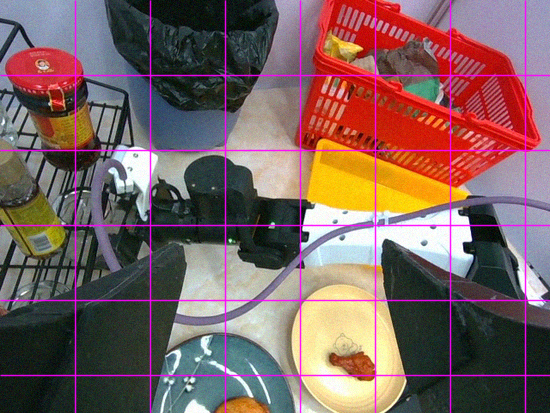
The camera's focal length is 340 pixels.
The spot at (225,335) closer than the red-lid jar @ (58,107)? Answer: No.
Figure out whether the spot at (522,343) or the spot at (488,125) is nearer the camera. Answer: The spot at (522,343).
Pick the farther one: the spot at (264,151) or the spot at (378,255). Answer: The spot at (264,151).
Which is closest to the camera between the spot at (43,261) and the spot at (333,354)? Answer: The spot at (43,261).
